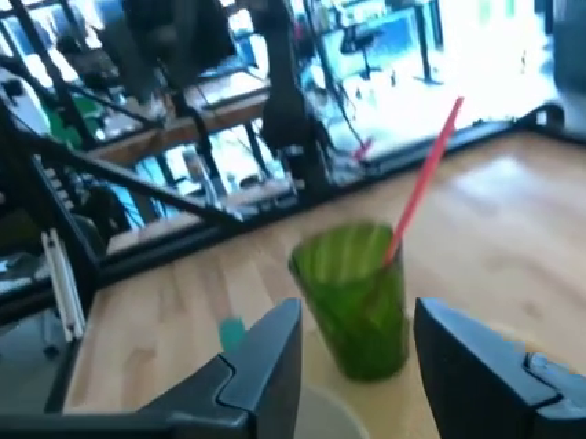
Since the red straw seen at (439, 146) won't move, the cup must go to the right in the image to meet it.
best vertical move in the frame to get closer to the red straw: up
